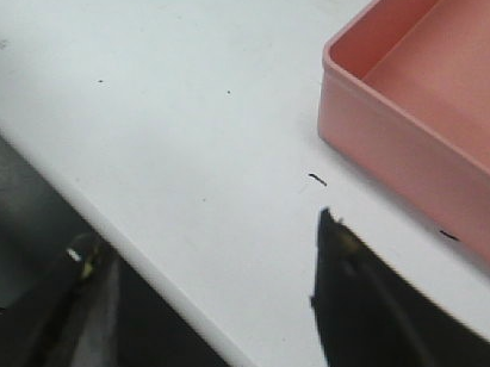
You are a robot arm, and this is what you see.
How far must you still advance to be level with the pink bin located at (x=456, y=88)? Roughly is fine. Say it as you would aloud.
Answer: Thirty-five centimetres.
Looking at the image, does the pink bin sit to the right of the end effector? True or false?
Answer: True.
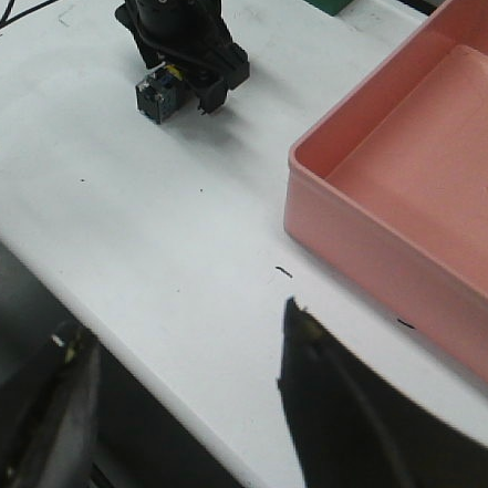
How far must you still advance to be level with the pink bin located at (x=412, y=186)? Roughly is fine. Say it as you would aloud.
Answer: Thirty-five centimetres.
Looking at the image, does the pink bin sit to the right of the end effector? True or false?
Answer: True.
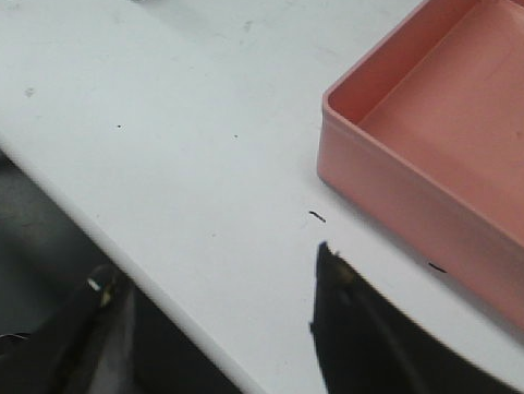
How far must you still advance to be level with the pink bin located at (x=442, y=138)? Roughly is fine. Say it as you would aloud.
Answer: Thirty-five centimetres.
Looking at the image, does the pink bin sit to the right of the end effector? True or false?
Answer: True.
